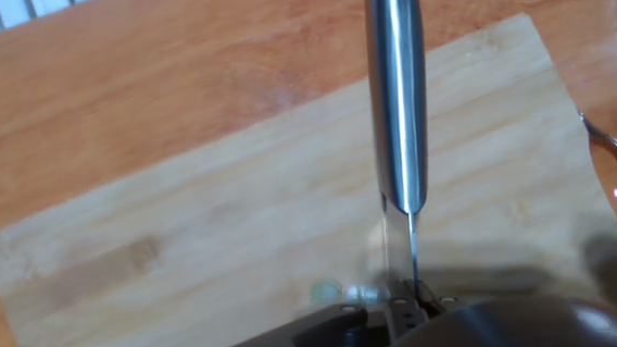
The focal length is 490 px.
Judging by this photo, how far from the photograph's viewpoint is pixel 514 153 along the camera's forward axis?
269 mm

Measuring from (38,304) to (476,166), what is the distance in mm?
251

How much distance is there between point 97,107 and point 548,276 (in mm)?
277

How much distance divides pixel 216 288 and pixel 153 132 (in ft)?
0.334

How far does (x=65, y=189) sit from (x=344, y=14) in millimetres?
196

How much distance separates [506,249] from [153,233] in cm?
19.3

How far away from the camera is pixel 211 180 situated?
0.908 feet

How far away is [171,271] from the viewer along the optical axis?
27.0 centimetres

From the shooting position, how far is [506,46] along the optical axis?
10.87 inches

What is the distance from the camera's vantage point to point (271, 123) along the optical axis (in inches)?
11.45

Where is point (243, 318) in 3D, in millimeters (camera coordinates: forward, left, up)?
(265, 35, -78)

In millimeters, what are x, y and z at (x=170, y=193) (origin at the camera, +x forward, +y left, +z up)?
(276, 77, -11)

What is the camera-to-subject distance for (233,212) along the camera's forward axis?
27.4 cm

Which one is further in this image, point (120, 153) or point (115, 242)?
point (120, 153)

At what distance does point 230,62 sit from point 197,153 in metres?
0.062

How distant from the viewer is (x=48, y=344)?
268 millimetres

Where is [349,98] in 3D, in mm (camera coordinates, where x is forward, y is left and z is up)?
(282, -23, 43)

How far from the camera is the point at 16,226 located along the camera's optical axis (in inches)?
10.95

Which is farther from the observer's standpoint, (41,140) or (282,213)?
(41,140)

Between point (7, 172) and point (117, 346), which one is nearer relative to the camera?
point (117, 346)

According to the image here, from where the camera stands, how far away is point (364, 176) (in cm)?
27.4
